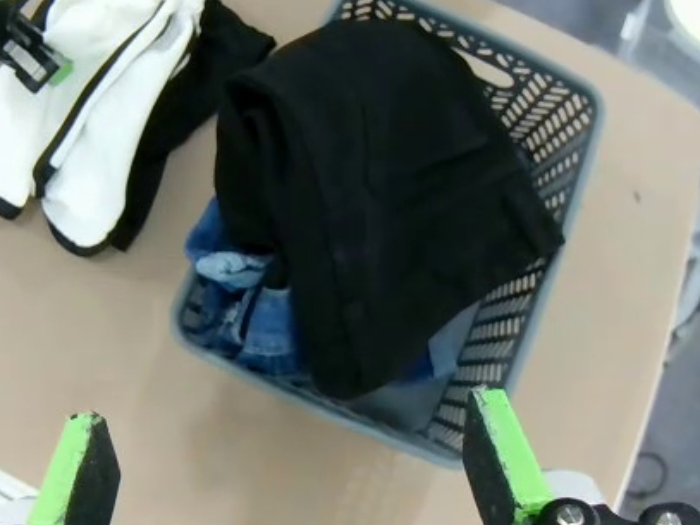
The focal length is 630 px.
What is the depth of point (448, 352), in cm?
50.2
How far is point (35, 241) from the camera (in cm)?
51.4
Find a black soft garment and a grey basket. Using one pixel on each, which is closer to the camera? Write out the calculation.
Black soft garment: pixel (370, 169), depth ≈ 36.7 cm
Grey basket: pixel (549, 109), depth ≈ 48.5 cm
Compare the depths: 36.7 < 48.5
Closer to the camera: black soft garment
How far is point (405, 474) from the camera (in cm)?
49.7
